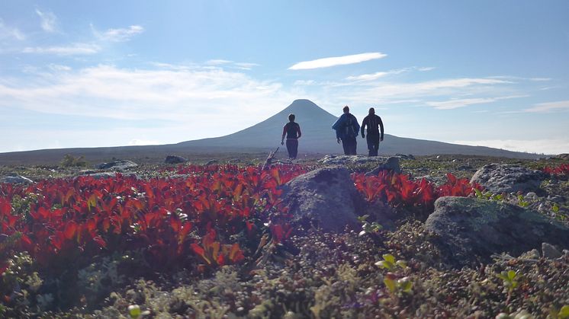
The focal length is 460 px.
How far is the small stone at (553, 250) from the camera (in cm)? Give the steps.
Edges: (541, 250), (561, 251)
Actual span ≈ 18.7 cm
Span in pixels = √((561 - 541)² + (251 - 250)²) = 20 px
Distance from the camera = focal length · actual span / span in pixels = 460 · 18.7 / 20 = 430.1 cm
